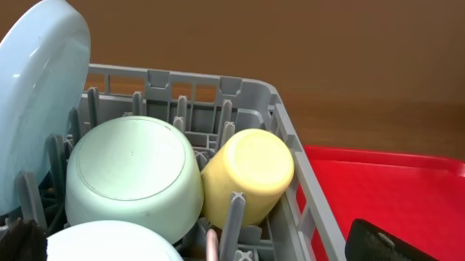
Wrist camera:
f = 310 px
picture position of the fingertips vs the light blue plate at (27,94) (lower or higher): lower
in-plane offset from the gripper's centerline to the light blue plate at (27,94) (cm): 10 left / 1 up
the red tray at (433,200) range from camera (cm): 38
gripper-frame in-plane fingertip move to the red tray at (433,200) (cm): 29 right / 18 down
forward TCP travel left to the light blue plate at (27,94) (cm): 10
